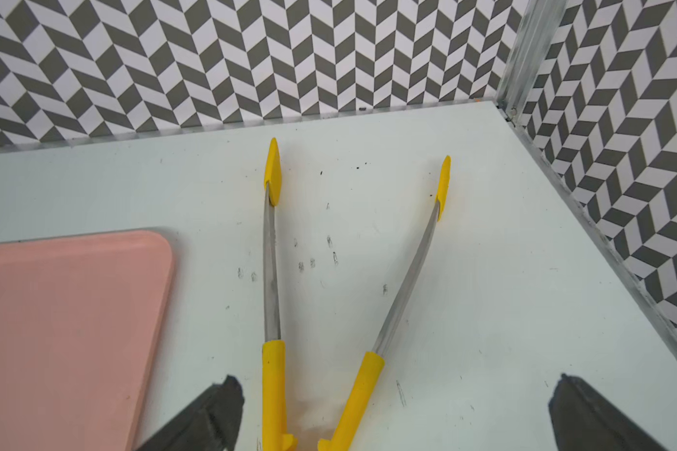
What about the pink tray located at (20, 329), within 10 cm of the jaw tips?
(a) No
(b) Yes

(a)

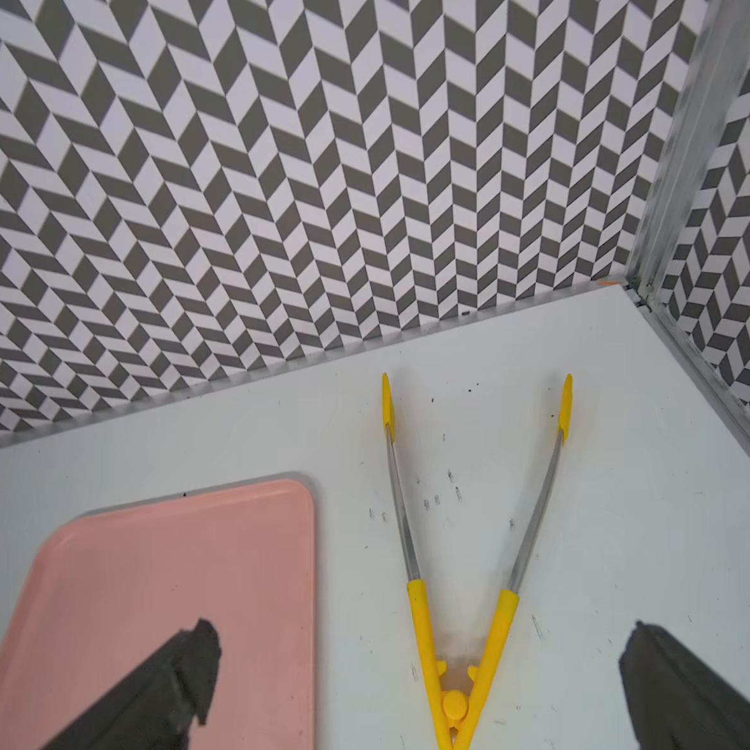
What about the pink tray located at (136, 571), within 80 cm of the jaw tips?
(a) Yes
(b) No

(a)

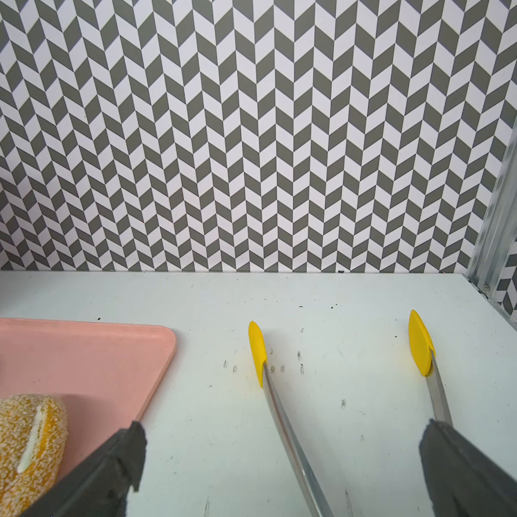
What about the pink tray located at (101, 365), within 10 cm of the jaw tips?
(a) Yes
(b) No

(b)

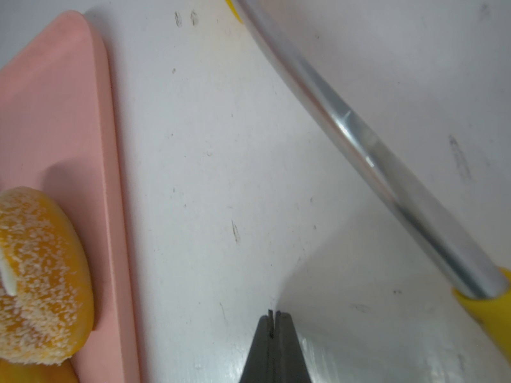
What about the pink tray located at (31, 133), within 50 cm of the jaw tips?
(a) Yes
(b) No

(a)

